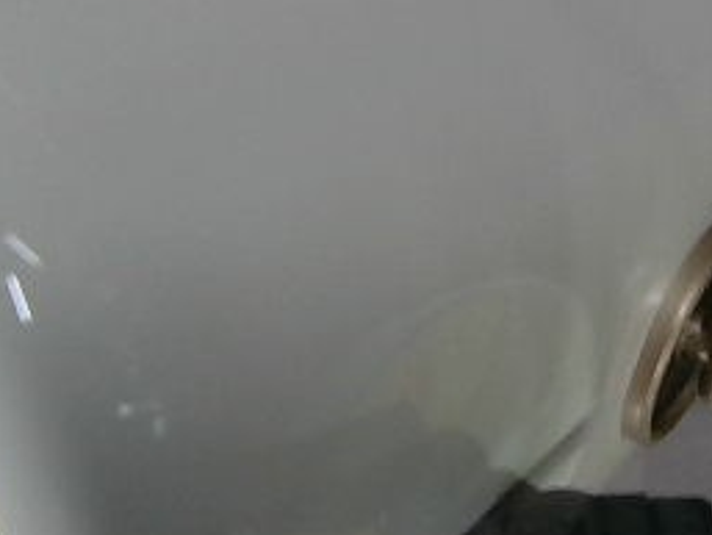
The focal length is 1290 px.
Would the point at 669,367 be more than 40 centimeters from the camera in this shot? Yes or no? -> no
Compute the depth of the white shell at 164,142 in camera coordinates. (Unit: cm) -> 12.9 centimeters
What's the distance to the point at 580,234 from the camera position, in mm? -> 160 millimeters
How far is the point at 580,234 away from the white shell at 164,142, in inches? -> 2.2 inches
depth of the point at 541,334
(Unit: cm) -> 15.8 centimeters
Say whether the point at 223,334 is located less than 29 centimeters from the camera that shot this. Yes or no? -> yes
